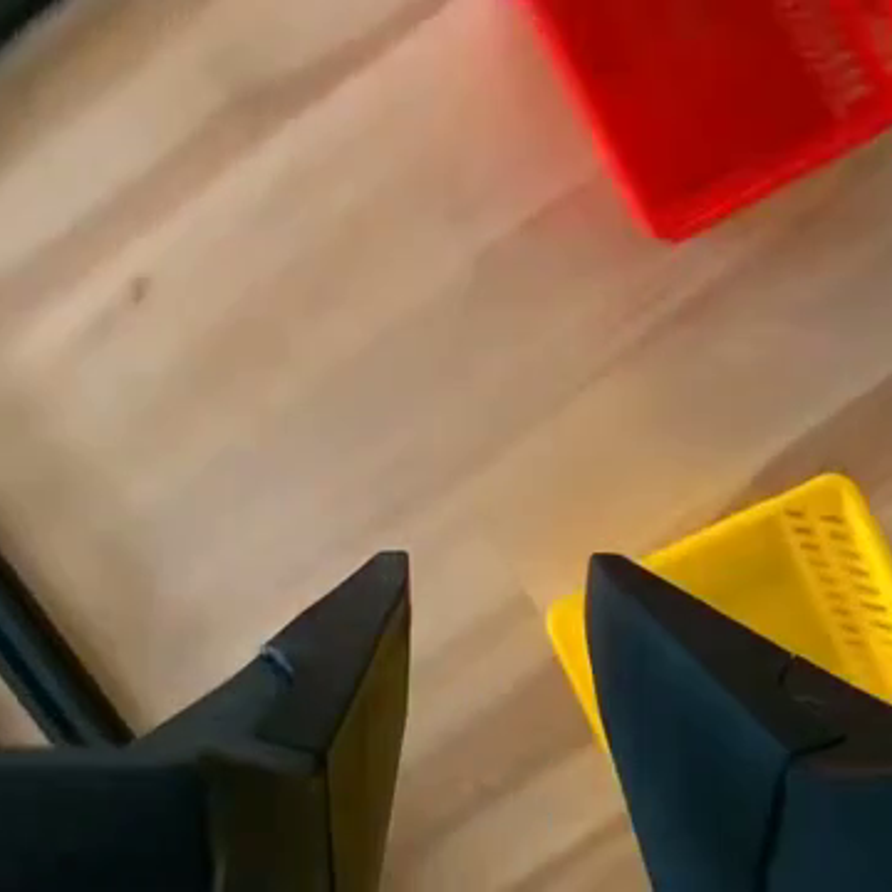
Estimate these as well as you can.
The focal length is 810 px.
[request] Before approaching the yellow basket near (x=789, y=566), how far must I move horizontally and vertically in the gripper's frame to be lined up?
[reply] 5.1 inches right; 3.9 inches down
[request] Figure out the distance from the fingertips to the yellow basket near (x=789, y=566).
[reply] 9.9 inches
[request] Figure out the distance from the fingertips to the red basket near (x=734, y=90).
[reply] 11.0 inches
